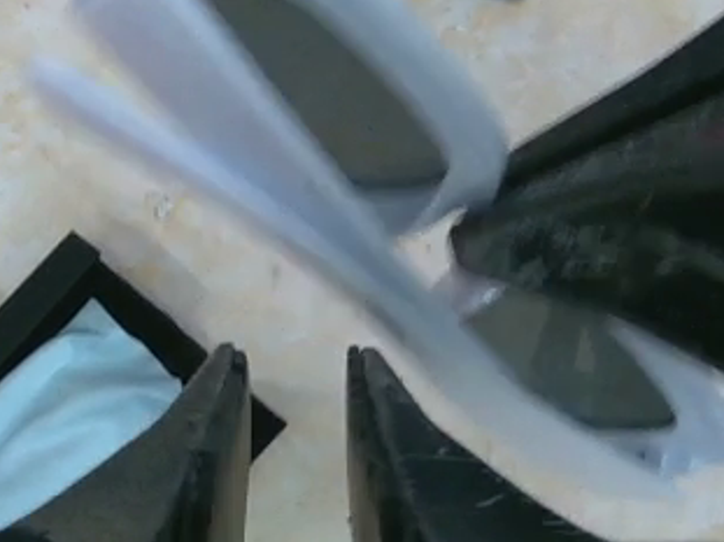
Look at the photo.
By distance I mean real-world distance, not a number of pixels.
As the crow flies, the spot at pixel [143, 19] to the spot at pixel [382, 415] is 58 mm.
The distance from the camera to the spot at pixel [259, 531] is 314 mm.
Looking at the spot at pixel [385, 245] and the spot at pixel [382, 415], the camera sits closer to the spot at pixel [382, 415].
The spot at pixel [450, 212] lies at roughly 145 mm from the camera.
Of the spot at pixel [143, 19] and the spot at pixel [38, 168], the shallower in depth is the spot at pixel [143, 19].
Straight-line distance, the spot at pixel [450, 212] to the spot at pixel [38, 168]: 245 mm.
The z-distance from the camera to the spot at pixel [378, 138] is 137 mm.
distance from the spot at pixel [259, 531] to the spot at pixel [385, 245] is roughly 207 mm
